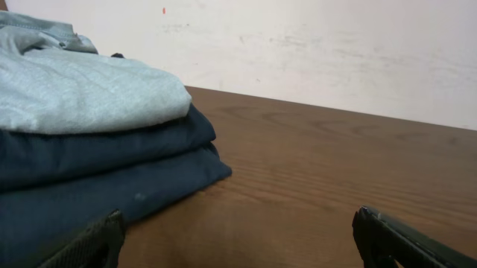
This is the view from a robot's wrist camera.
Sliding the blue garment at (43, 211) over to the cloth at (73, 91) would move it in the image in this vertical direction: up.
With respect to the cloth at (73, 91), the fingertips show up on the right side of the frame.
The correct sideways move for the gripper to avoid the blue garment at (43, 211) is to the right.
